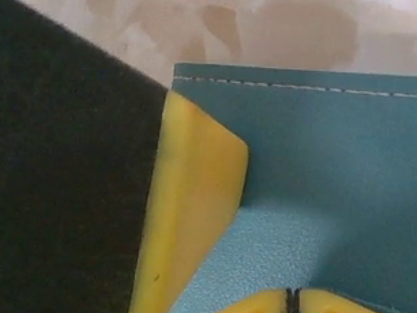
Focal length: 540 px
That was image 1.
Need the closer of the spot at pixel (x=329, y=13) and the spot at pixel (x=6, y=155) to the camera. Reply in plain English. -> It looks like the spot at pixel (x=6, y=155) is nearer.
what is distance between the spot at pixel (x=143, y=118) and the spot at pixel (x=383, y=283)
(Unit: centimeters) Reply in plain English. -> Estimated: 5 cm.
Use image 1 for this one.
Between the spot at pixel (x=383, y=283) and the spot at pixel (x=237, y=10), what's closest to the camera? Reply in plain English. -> It looks like the spot at pixel (x=383, y=283) is nearer.
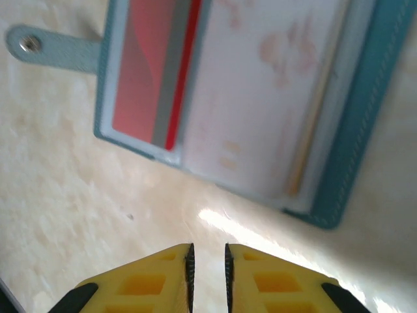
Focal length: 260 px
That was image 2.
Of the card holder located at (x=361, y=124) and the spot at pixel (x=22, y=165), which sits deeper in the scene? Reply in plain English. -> It's the spot at pixel (x=22, y=165).
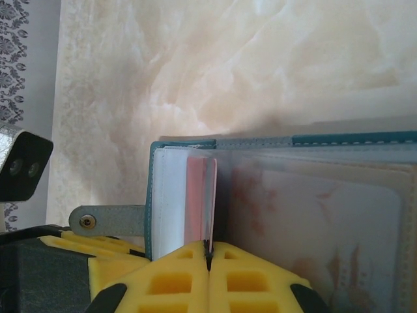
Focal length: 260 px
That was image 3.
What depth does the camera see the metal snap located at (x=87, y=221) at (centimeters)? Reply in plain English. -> That's 16 cm.
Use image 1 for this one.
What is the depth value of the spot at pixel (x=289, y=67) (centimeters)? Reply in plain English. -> 12 cm or so.
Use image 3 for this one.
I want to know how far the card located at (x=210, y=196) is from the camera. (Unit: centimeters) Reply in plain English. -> Close to 11 cm.
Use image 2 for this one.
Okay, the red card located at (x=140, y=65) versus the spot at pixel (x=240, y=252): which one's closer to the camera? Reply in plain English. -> the spot at pixel (x=240, y=252)
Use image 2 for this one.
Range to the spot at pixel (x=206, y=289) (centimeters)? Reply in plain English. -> The camera is 14 cm from the spot at pixel (x=206, y=289).
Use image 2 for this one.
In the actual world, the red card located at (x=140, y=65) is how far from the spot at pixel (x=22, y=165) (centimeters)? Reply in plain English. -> The distance is about 19 cm.
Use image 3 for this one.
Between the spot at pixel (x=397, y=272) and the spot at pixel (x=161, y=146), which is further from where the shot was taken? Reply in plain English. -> The more distant is the spot at pixel (x=161, y=146).
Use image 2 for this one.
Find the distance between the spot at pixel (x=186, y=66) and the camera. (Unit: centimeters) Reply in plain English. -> Estimated at 12 cm.
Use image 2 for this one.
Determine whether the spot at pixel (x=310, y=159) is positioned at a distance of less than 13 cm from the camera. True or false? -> true
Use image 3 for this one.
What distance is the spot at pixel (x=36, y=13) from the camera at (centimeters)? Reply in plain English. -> Close to 48 cm.
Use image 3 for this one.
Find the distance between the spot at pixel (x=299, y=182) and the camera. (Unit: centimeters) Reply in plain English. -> Roughly 9 cm.
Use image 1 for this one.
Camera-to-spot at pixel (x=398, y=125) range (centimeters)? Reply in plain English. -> It's about 9 cm away.
